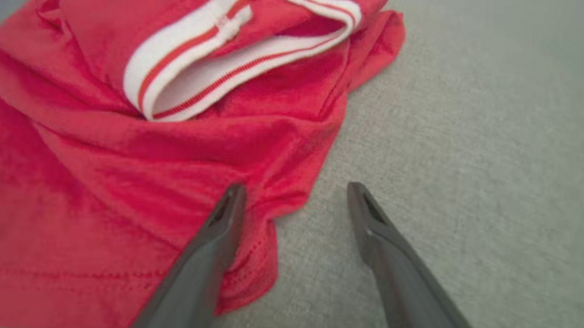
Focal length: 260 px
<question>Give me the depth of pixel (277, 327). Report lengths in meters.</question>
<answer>0.081</answer>
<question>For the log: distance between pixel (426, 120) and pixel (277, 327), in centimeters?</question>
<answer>12.3</answer>
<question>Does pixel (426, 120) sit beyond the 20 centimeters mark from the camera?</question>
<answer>No.</answer>
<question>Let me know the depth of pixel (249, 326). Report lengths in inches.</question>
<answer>3.2</answer>
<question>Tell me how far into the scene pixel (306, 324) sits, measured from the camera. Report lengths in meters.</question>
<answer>0.084</answer>
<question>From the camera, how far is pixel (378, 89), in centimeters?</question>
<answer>14.8</answer>
